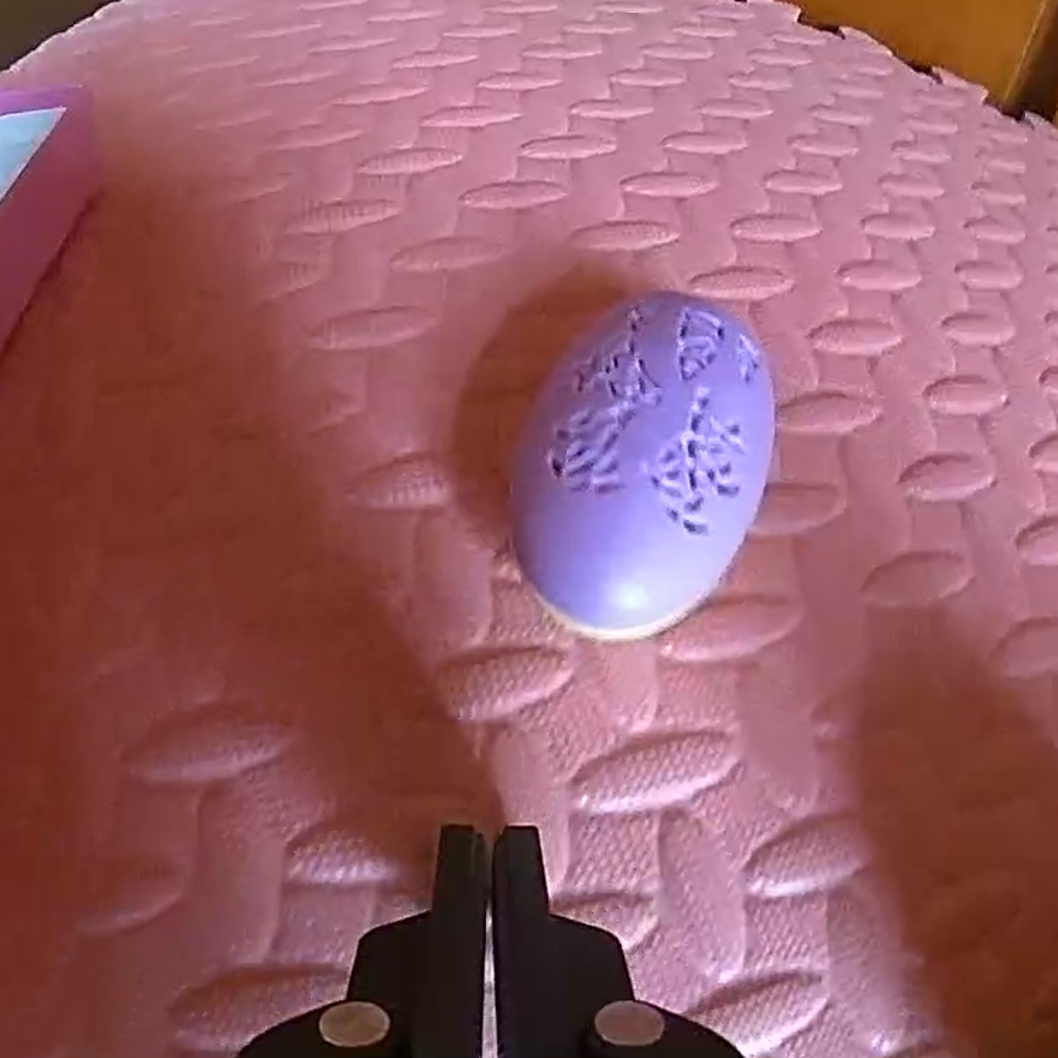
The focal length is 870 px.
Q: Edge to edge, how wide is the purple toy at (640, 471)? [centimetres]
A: Approximately 3.9cm.
